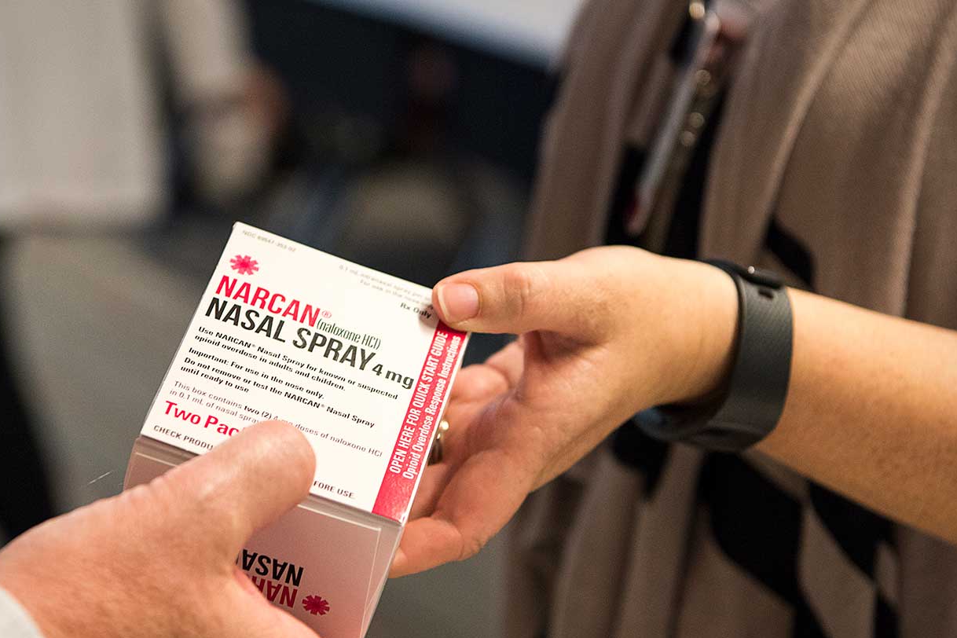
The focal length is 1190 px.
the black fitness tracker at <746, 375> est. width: 2.1 centimetres
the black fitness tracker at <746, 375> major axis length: 6.4 centimetres
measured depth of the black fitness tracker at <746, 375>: 40.9 centimetres
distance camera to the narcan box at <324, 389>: 36.5 centimetres
